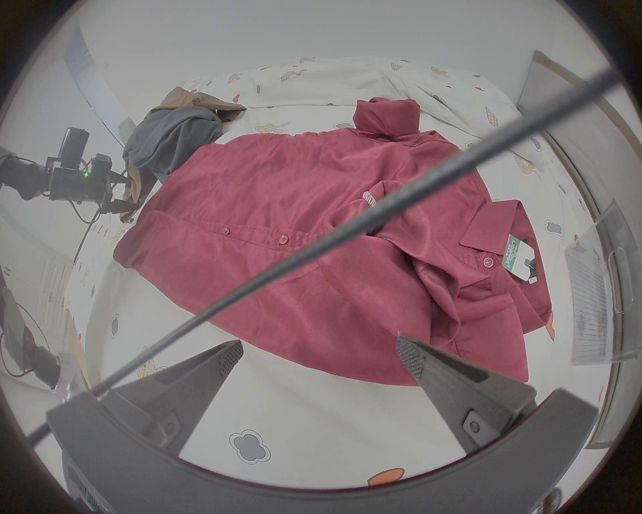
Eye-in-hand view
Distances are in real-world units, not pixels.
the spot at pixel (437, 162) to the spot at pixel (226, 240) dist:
336 millimeters
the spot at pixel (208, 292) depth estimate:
185 millimeters
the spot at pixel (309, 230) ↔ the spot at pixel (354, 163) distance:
125 millimeters
